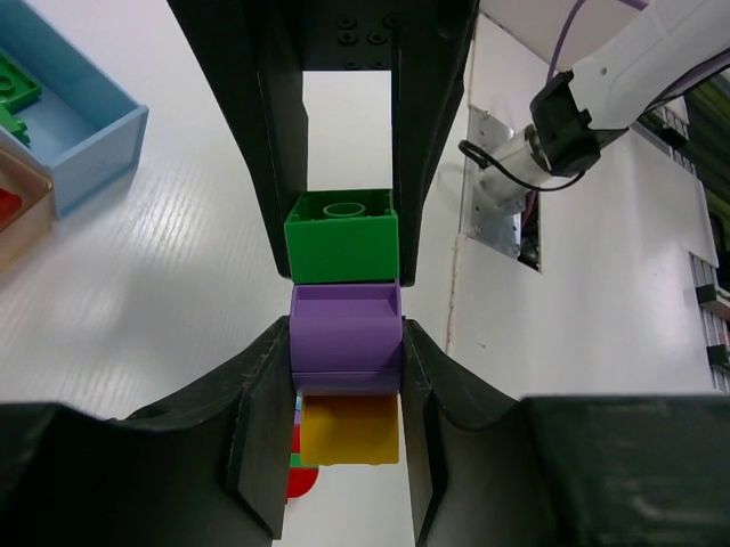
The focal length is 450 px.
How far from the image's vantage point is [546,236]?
586 mm

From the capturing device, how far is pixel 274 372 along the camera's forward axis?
108 millimetres

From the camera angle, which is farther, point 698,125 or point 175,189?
point 698,125

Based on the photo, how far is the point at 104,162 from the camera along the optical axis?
0.303 metres

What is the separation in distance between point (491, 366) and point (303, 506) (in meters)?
0.233

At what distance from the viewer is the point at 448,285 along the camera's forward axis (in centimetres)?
47.6

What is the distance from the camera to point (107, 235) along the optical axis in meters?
0.324

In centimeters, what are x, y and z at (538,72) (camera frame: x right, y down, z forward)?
(27.3, -32.4, 71.3)

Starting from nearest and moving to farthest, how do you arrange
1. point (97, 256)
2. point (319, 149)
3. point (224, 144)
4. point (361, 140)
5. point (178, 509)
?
point (178, 509) → point (97, 256) → point (224, 144) → point (319, 149) → point (361, 140)

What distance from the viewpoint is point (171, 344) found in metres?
0.322

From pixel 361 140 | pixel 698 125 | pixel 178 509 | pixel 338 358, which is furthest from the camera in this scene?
pixel 698 125

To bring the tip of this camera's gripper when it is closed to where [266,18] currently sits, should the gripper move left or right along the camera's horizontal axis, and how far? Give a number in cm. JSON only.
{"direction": "left", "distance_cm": 2.0}

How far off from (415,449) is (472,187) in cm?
48.1

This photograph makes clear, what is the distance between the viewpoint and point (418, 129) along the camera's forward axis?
11.9 cm

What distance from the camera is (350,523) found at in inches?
13.59

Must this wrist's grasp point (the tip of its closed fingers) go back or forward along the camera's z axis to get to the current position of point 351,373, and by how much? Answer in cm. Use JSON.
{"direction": "back", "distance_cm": 2.1}

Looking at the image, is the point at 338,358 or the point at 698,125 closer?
the point at 338,358

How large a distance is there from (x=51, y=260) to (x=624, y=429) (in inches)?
14.09

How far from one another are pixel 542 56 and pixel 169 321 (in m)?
0.701

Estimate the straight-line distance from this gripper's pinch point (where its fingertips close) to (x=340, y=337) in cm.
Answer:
2.4

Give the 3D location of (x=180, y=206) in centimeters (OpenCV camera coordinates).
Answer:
(-15.1, -5.4, 35.8)

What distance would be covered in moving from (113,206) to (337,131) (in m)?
0.229

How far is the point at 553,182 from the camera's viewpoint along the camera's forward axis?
635mm

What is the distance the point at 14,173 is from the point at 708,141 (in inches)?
52.23

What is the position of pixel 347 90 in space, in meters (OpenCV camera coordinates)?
(-0.024, -0.203, 0.493)

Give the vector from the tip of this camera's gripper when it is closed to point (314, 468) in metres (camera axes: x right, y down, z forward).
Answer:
(-0.032, 0.120, 0.167)

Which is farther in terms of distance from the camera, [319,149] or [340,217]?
[319,149]
